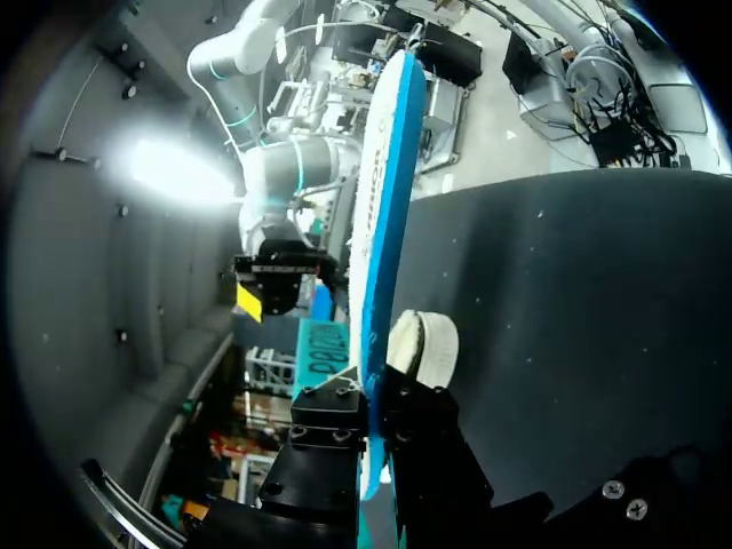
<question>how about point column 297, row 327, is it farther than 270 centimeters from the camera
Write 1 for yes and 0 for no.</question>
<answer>0</answer>
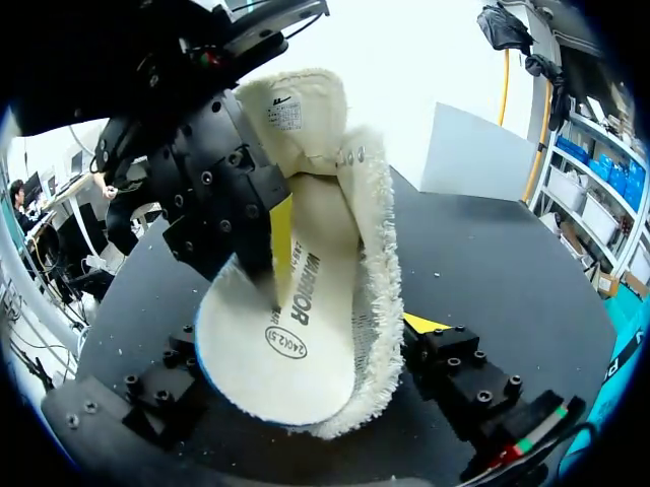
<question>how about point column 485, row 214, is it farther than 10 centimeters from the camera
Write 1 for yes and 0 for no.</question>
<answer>1</answer>
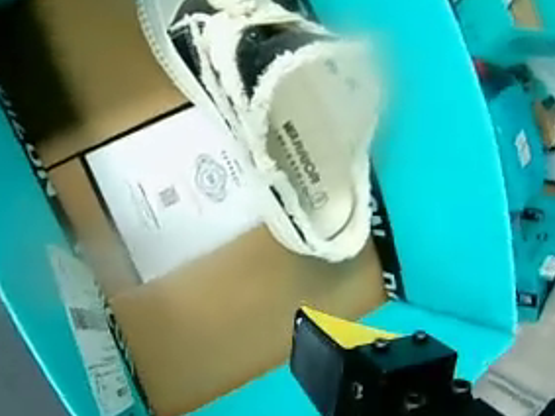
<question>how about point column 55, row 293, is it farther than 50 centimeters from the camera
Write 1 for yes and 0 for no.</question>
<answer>0</answer>
